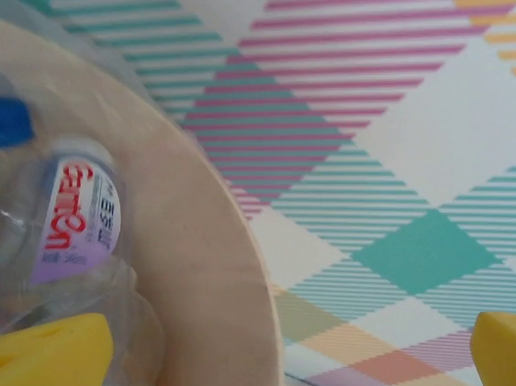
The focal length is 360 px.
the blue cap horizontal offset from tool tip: left: 14 centimeters
